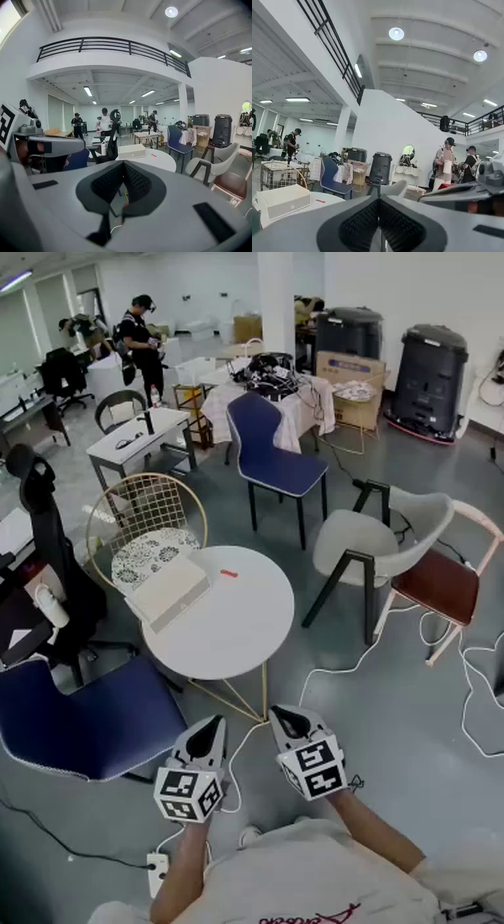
Let me know the depth of the knife at x=320, y=200.
[1] 0.52m [2] 0.05m [3] 0.11m [4] 0.24m
Answer: [1]
Let me know the depth of the spot at x=390, y=177.
[1] 5.32m [2] 3.38m
Answer: [2]
Let me know the depth of the spot at x=342, y=164.
[1] 4.24m [2] 8.82m [3] 2.04m
Answer: [3]
Let me know the depth of the spot at x=307, y=86.
[1] 3.08m [2] 4.54m [3] 6.69m
Answer: [1]
Let me know the depth of the spot at x=329, y=105.
[1] 2.07m [2] 4.22m [3] 2.96m [4] 1.45m
Answer: [2]
Let me know the depth of the spot at x=310, y=145.
[1] 3.76m [2] 5.41m [3] 2.61m [4] 1.81m
Answer: [2]
Camera distance of the spot at x=438, y=89?
[1] 1.55m [2] 3.26m [3] 6.86m
Answer: [3]
